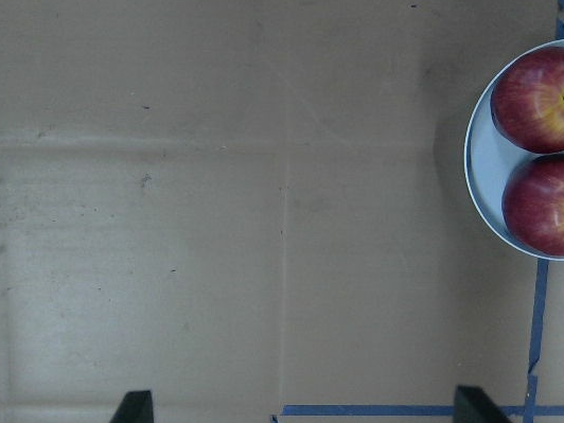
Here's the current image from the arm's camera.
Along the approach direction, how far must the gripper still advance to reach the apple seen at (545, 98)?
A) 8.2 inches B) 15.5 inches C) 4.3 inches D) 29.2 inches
A
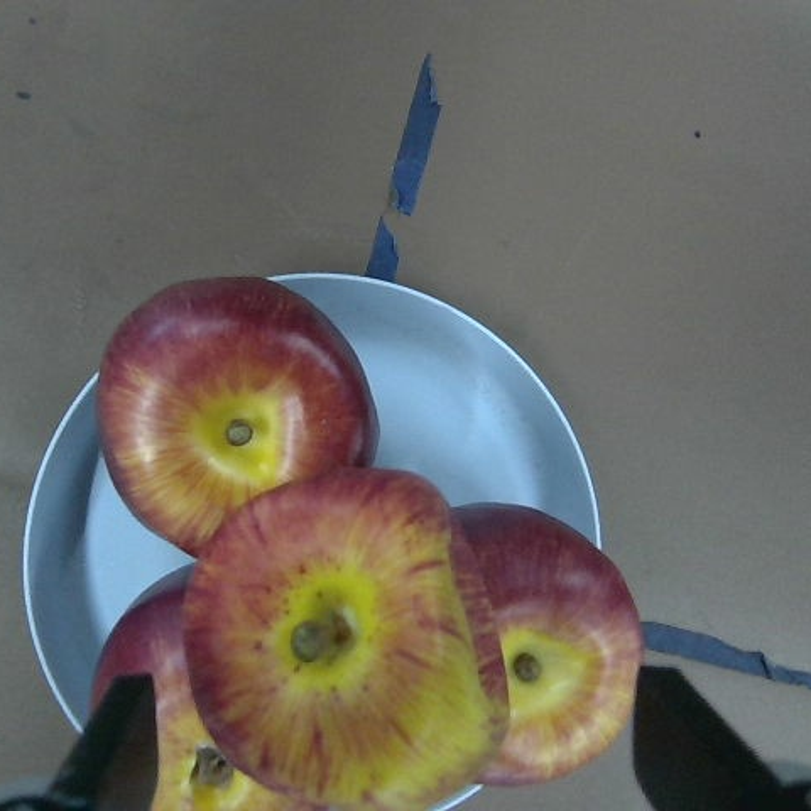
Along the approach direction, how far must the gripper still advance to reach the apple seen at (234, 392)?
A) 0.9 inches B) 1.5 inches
B
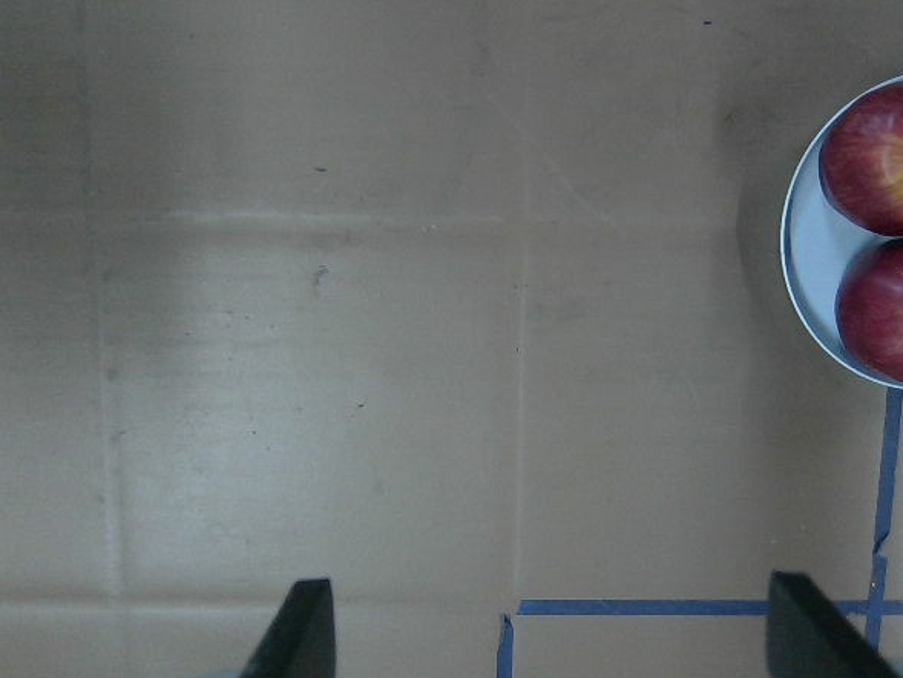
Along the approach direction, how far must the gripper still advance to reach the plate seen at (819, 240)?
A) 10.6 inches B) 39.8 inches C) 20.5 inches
A
